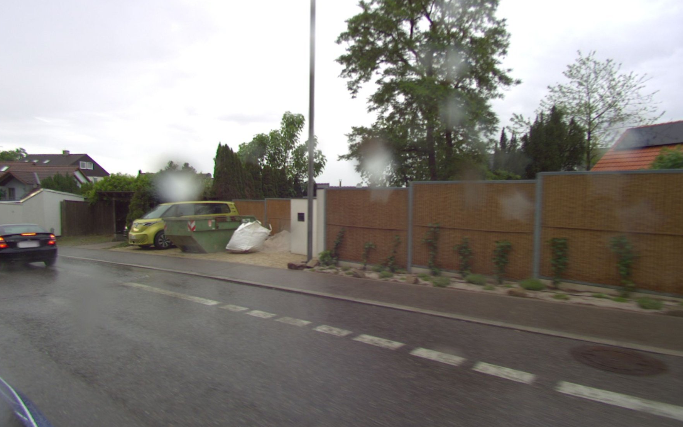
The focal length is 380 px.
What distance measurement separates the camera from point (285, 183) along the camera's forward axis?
28.1 m

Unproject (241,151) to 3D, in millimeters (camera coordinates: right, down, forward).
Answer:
(-7492, -4475, 28652)

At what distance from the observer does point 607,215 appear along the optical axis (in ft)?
20.4

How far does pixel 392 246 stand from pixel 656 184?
468 cm

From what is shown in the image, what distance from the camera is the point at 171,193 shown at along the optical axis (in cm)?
1833

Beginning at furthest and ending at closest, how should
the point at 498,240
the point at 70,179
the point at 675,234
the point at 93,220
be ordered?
the point at 70,179 → the point at 93,220 → the point at 498,240 → the point at 675,234

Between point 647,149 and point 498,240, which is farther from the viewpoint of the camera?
point 647,149

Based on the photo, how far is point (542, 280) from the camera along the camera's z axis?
261 inches

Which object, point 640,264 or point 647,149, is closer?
point 640,264

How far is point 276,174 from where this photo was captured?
1100 inches

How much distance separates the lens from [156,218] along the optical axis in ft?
48.7

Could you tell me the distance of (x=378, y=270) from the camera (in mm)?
8520

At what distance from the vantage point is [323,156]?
3025 cm

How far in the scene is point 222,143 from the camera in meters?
22.5

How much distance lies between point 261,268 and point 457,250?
4525 millimetres

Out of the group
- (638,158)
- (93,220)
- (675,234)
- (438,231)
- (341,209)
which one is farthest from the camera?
(93,220)

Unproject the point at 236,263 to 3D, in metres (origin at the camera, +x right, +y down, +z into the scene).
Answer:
(-2.78, 1.28, 10.12)

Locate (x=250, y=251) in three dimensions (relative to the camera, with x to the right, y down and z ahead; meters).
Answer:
(-3.05, 1.24, 12.82)

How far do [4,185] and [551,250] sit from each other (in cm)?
5624

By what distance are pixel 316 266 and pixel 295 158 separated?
21.4 m

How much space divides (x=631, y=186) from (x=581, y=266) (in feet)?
4.57

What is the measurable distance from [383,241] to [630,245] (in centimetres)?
446

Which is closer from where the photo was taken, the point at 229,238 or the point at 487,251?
the point at 487,251
